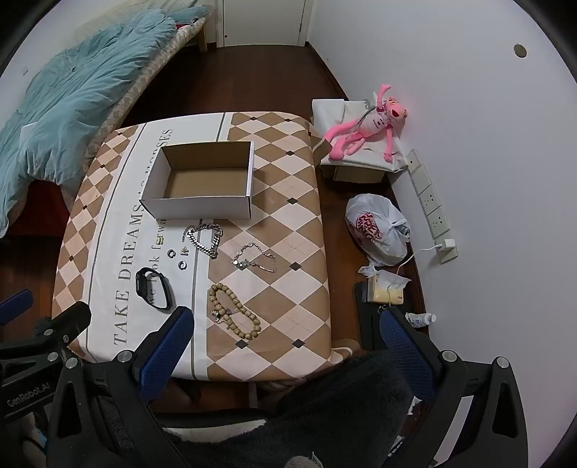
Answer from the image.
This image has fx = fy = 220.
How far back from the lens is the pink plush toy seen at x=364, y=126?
Its depth is about 31.1in.
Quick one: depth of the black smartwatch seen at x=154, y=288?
12.2in.
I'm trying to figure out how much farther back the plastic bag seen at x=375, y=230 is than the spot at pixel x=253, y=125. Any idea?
Depth difference is 9.2in.
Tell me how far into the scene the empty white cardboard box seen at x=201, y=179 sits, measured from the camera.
Somewhere near 15.3in.
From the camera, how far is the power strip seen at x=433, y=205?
The power strip seen at x=433, y=205 sits about 25.5in away.
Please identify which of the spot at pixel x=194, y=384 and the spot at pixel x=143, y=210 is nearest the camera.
The spot at pixel x=143, y=210 is closer.
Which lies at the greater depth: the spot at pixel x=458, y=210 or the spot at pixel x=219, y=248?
Looks like the spot at pixel x=458, y=210.
